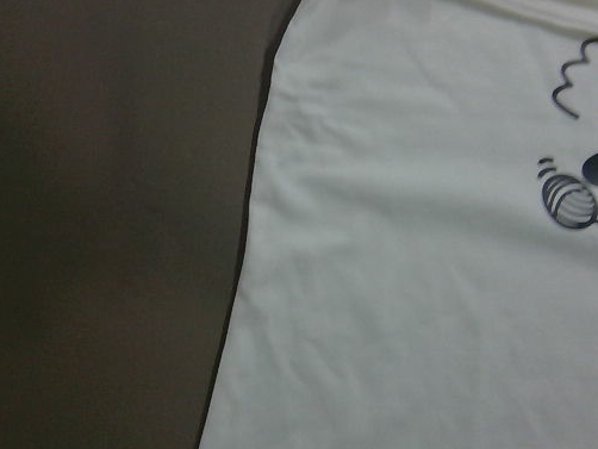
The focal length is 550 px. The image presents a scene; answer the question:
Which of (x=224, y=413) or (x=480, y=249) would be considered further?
(x=480, y=249)

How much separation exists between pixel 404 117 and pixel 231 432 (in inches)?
6.65

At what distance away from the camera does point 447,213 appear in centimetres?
27.5

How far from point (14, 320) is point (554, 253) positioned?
25.5 centimetres

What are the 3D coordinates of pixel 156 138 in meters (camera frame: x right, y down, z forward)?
(-0.065, -0.039, 0.251)

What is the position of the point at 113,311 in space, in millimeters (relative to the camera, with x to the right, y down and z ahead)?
(-81, 38, 240)

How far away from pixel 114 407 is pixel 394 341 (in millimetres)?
129

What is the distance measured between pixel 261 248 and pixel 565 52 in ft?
0.632

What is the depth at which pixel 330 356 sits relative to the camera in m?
0.257

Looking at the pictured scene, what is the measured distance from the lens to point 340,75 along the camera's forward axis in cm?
27.1

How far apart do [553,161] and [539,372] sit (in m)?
0.105

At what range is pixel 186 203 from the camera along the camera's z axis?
0.251 m

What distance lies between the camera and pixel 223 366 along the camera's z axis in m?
0.246

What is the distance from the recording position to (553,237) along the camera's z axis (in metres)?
0.284

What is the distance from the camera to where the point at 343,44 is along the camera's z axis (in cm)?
27.3

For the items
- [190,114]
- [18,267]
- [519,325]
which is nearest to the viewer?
[18,267]

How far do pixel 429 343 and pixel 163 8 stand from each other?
20.2 centimetres

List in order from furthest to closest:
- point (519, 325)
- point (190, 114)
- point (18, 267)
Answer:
point (519, 325) > point (190, 114) > point (18, 267)

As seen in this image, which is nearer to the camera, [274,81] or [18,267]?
[18,267]

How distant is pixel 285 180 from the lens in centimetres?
26.1

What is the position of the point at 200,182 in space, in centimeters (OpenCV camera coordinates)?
(-4.5, -1.9, 25.3)

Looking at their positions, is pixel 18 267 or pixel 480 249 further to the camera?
pixel 480 249

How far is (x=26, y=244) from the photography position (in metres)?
0.236
